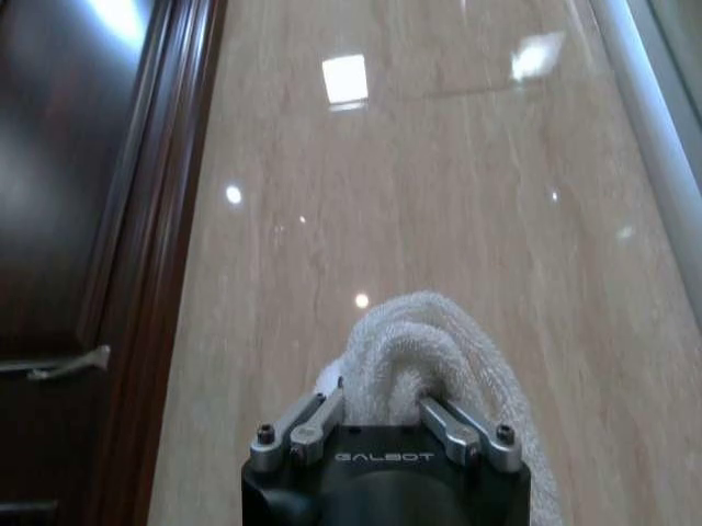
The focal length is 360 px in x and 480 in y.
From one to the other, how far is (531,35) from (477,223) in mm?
235

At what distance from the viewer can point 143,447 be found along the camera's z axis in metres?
0.323

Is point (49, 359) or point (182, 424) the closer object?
point (182, 424)

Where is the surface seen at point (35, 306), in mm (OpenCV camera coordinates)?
(-475, 44, 528)

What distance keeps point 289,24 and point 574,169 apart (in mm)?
420

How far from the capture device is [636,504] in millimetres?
269

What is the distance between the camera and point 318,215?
40.5 cm

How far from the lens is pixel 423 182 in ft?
1.321

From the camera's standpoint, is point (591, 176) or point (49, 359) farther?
point (49, 359)

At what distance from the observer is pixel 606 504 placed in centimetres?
27.1

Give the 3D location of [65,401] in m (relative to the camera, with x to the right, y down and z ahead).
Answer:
(-0.374, 0.131, 0.457)

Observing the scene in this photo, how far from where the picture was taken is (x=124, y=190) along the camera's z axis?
0.565 metres

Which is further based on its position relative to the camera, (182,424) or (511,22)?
(511,22)

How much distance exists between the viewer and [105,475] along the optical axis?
31.1 centimetres

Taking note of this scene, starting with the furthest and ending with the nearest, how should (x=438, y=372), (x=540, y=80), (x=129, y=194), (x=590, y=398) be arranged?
1. (x=129, y=194)
2. (x=540, y=80)
3. (x=590, y=398)
4. (x=438, y=372)

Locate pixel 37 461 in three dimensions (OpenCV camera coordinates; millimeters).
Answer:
(-391, 181, 438)

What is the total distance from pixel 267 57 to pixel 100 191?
316 millimetres

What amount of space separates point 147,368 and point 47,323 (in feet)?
0.991

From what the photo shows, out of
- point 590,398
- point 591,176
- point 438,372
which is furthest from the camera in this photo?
point 591,176

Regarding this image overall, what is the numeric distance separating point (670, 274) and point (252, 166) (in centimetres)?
44.9

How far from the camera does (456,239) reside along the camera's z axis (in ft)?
1.217

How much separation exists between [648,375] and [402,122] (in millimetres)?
313

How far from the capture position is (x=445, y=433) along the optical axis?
131 mm
